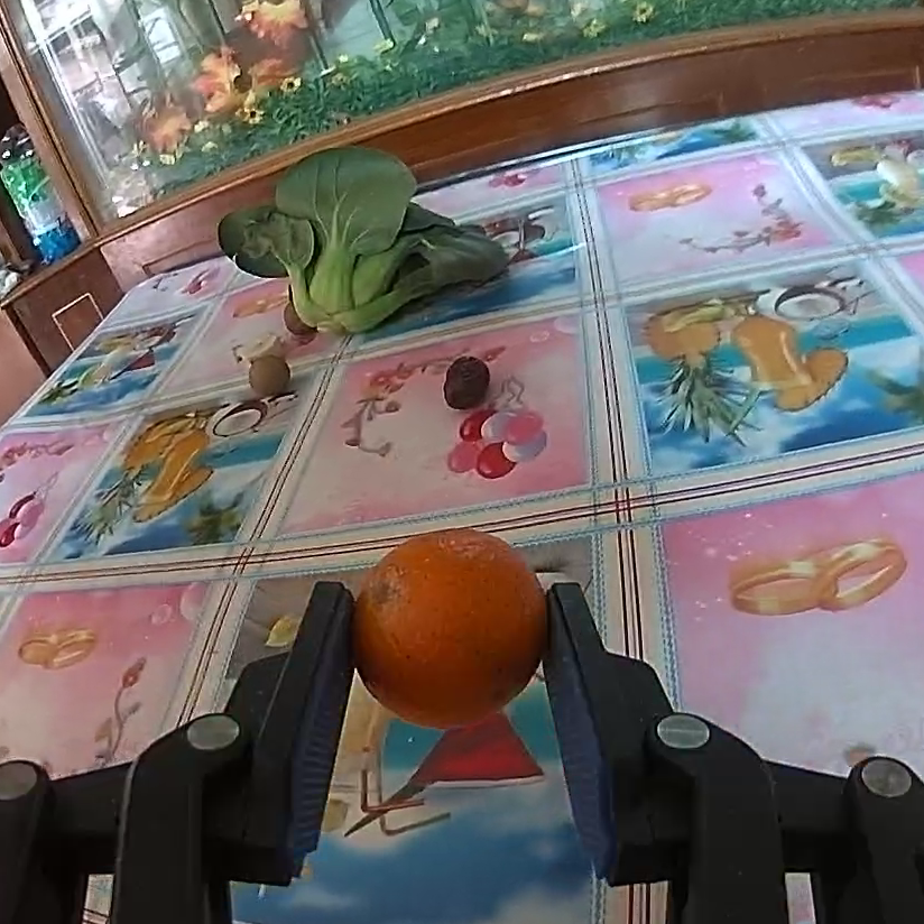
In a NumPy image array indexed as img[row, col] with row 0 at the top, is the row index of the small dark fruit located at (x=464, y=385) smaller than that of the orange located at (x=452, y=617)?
Yes

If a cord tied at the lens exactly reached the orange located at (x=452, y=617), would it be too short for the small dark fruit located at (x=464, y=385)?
Yes

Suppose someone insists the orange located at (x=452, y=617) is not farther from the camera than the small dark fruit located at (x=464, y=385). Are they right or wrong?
Right

